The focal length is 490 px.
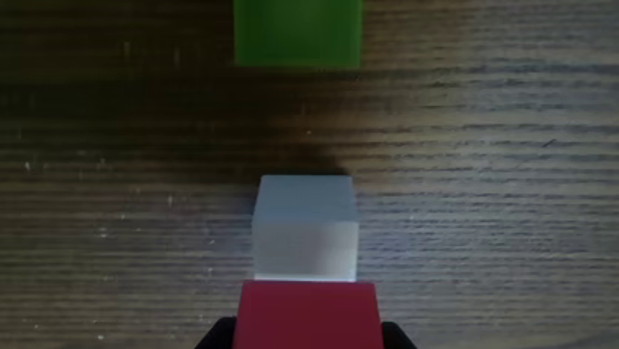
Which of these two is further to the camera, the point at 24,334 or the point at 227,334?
the point at 24,334

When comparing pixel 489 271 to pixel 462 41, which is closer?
pixel 462 41

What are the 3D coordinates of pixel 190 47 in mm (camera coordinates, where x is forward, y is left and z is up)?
(125, 30, 33)

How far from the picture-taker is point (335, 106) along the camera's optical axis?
5.18 inches

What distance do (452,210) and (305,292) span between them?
0.073 meters

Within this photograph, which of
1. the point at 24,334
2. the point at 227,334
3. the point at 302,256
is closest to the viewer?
the point at 227,334

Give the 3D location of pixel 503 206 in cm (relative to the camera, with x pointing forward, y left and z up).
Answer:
(14.4, -5.7, -0.9)

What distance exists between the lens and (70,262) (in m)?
0.152

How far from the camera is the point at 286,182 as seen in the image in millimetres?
136

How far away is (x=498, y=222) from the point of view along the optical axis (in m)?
0.146

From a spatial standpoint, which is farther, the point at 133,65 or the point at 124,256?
the point at 124,256

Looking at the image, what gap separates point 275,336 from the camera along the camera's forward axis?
0.255 feet

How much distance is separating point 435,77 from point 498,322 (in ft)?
0.283

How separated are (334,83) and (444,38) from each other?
0.099 ft

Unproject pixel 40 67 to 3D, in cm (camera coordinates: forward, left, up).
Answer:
(12.7, 7.1, 2.8)

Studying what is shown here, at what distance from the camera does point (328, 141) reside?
136mm

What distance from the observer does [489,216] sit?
0.146 meters

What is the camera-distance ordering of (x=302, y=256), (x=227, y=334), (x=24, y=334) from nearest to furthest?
(x=227, y=334)
(x=302, y=256)
(x=24, y=334)

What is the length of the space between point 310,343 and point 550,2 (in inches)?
3.98

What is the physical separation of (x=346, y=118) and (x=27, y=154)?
0.091m

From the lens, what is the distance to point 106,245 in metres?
0.149

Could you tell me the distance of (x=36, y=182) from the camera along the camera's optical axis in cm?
14.0

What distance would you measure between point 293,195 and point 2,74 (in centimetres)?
8.4
